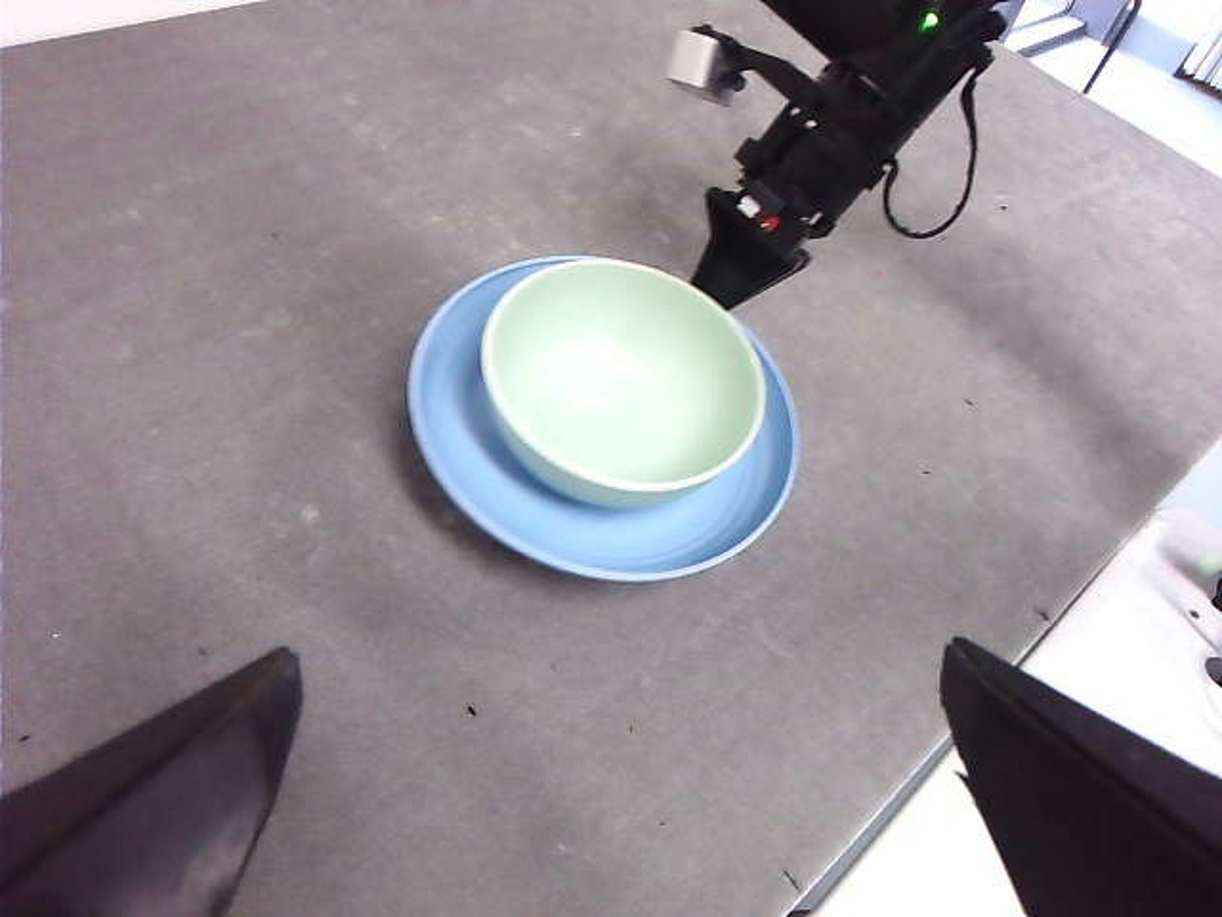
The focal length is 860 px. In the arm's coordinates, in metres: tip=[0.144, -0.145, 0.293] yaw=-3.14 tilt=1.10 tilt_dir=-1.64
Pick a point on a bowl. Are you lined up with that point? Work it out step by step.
Bowl: pixel (621, 373)
Spot straight below the gripper: below the picture
Offset right in the picture ≈ 0.028 m
Offset up in the picture ≈ 0.313 m
Picture right, in the arm's axes = (cos(yaw), sin(yaw)) = (cos(-3.14), sin(-3.14)) = (-1.000, -0.002)
Picture up, in the arm's axes = (-sin(yaw), cos(yaw)) = (0.002, -1.000)
Move = offset right · picture right + offset up · picture up = 0.028 · (-1.000, -0.002) + 0.313 · (0.002, -1.000) = (-0.027, -0.313) m
Goal = tip + move = (0.144, -0.145) + (-0.027, -0.313) = (0.117, -0.458) m
Length of the move = √((-0.027)² + (-0.313)²) = 0.314 m
Lined up (within 0.02 m)? 0.314 ≥ 0.02, so no
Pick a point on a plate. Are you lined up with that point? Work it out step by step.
Plate: pixel (575, 545)
Spot straight below the gripper: below the picture
Offset right in the picture ≈ 0.008 m
Offset up in the picture ≈ 0.201 m
Picture right, in the arm's axes = (cos(yaw), sin(yaw)) = (cos(-3.14), sin(-3.14)) = (-1.000, -0.002)
Picture up, in the arm's axes = (-sin(yaw), cos(yaw)) = (0.002, -1.000)
Move = offset right · picture right + offset up · picture up = 0.008 · (-1.000, -0.002) + 0.201 · (0.002, -1.000) = (-0.008, -0.201) m
Goal = tip + move = (0.144, -0.145) + (-0.008, -0.201) = (0.136, -0.346) m
Length of the move = √((-0.008)² + (-0.201)²) = 0.201 m
Lined up (within 0.02 m)? 0.201 ≥ 0.02, so no
